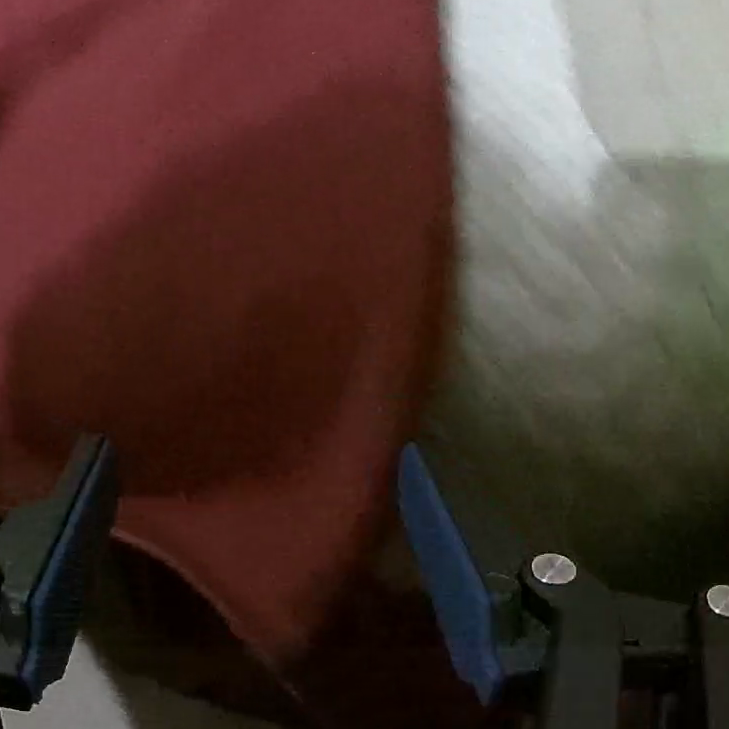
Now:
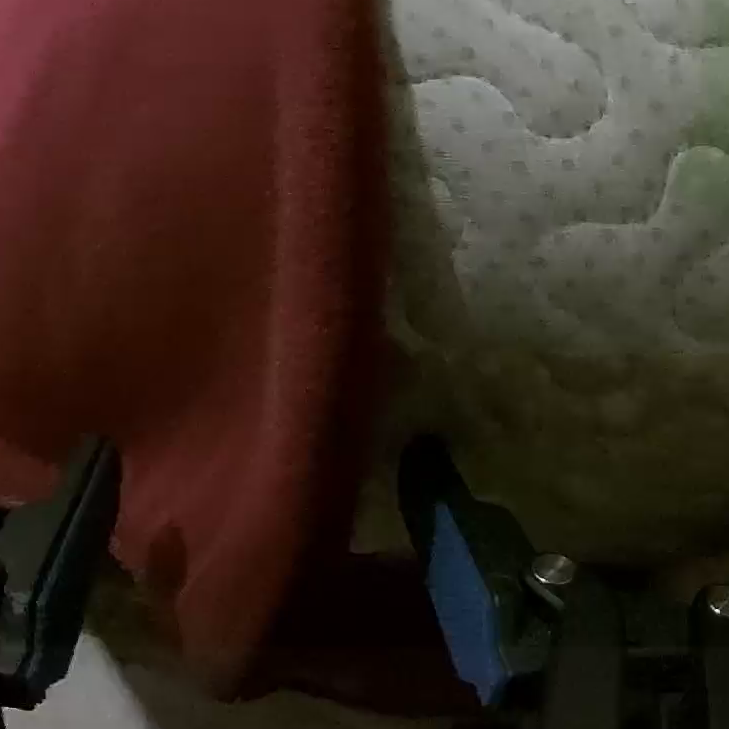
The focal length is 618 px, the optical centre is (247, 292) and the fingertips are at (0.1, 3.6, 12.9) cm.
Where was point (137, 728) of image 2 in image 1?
[121, 727]
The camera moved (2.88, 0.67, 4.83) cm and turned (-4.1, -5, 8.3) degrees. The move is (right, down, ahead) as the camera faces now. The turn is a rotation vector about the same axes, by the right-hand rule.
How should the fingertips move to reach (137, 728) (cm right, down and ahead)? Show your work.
Match in image 1: (121, 727)
Lens distortion: too large to triangulate
Depth by eye: about 16.5 cm
Right of the camera: about -3.7 cm
Down from the camera: about 14.4 cm
Offset = (right, down, depth) - fingertips = (-3.7, 14.4, 16.5) - (0.1, 3.6, 12.9) = (-3.8, 10.8, 3.6) cm
Between the fingers? no
